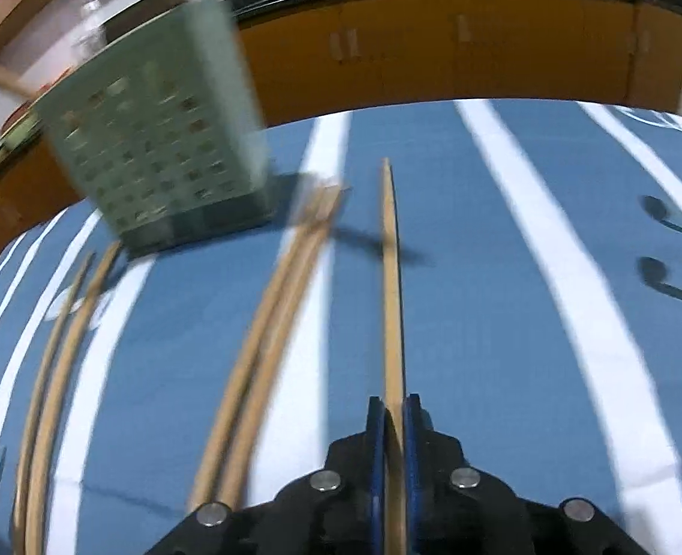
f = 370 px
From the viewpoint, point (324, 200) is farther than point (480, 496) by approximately 6.5 inches.
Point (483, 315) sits 5.7 inches from the camera.
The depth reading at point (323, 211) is 8.6 inches.
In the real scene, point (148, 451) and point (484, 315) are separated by 6.3 inches, point to point.
